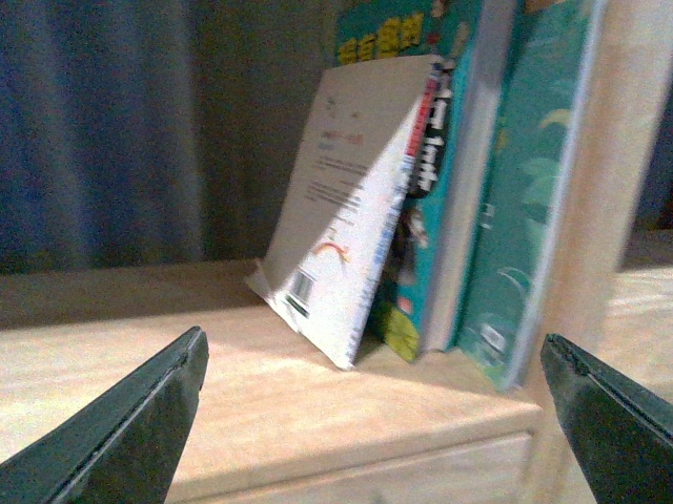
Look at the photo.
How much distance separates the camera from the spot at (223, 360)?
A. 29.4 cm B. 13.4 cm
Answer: A
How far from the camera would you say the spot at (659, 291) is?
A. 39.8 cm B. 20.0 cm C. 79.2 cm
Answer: A
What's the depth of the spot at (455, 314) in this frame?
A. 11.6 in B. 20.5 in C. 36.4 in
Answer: A
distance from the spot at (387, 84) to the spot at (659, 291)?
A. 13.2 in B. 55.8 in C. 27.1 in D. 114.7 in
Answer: A
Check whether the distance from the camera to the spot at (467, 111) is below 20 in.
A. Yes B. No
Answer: A
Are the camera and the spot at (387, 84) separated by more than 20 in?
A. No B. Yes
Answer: A
